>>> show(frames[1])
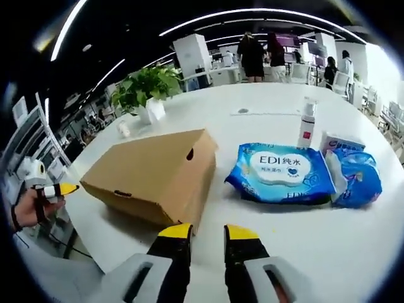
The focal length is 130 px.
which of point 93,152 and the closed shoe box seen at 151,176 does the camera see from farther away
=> point 93,152
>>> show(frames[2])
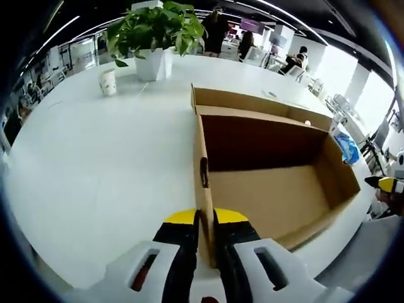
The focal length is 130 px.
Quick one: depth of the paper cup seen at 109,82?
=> approximately 294 mm
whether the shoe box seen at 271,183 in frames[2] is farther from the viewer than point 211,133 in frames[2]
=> yep
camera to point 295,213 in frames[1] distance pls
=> approximately 163 mm
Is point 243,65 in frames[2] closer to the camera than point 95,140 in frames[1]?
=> yep
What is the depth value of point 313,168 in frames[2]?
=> approximately 236 mm
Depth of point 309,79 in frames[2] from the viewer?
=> approximately 2772 mm
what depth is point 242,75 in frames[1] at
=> approximately 2437 mm
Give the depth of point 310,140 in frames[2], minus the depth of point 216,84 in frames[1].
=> -2622 mm
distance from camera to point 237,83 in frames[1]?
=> approximately 2845 mm
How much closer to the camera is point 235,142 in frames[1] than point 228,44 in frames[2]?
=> 1868 mm
